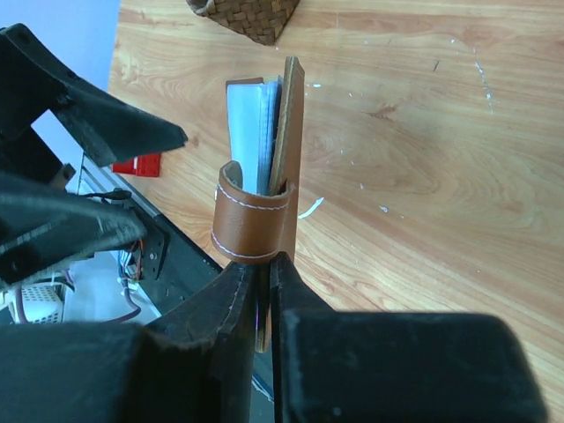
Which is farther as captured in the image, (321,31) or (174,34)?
(174,34)

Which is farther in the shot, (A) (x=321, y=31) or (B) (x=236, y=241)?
(A) (x=321, y=31)

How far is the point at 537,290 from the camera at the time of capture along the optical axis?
0.208 metres

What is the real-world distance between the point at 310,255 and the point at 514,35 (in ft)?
0.689

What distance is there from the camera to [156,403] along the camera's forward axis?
3.4 cm

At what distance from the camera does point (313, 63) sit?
1.081 feet

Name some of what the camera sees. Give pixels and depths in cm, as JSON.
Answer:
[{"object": "tab clasp", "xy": [249, 220], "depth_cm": 10.9}]

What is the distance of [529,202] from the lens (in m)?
0.212

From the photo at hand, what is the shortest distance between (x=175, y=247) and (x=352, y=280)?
279 millimetres

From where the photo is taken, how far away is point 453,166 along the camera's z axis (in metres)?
0.242

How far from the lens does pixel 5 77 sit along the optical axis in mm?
221

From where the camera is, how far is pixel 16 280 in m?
0.194

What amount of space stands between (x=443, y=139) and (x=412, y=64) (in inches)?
2.33

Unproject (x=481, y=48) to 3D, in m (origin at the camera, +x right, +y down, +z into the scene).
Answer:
(0.123, -0.100, 0.230)

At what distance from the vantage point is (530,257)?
0.211m

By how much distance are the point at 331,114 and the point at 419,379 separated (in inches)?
11.78

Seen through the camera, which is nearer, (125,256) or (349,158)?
(349,158)

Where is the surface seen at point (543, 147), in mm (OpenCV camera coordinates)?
(144, -35, 207)
